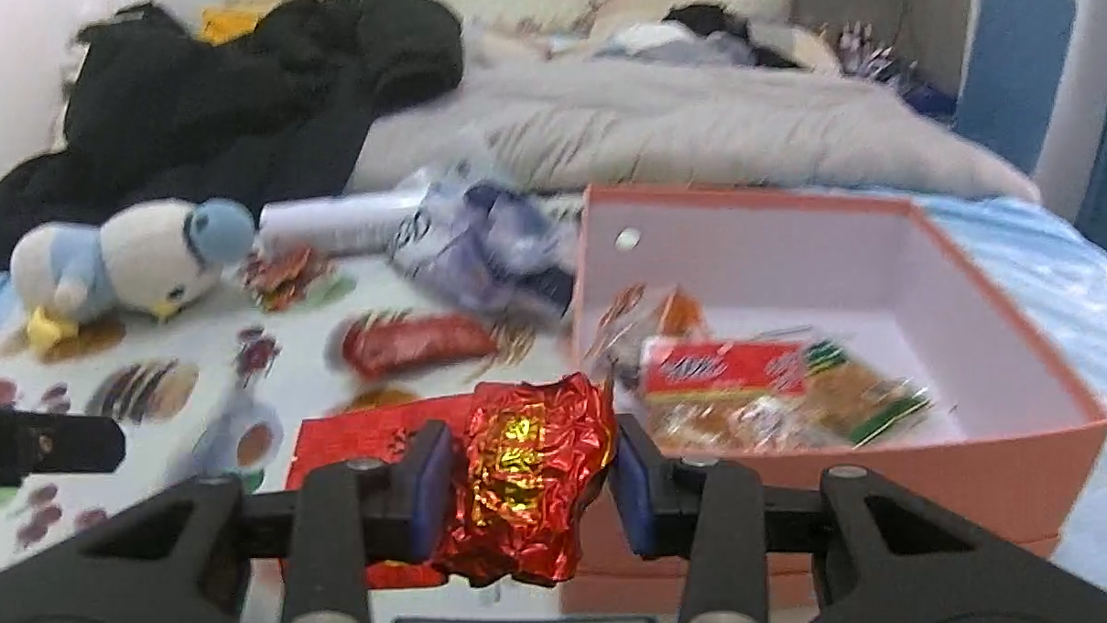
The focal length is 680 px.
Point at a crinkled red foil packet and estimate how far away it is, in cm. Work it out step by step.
Pixel: (537, 447)
Edge pixels: (466, 465), (595, 495)
Apparent size = √((595 − 466)² + (495 − 465)²) = 132 px
Physical size ≈ 2.5 cm
Depth = focal length × physical size / apparent size = 680 × 2.5 / 132 = 12.9 cm
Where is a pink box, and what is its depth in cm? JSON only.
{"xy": [1010, 439], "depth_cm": 25.9}
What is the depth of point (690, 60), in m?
1.321
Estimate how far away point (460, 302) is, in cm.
62.7
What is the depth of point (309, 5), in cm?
100.1
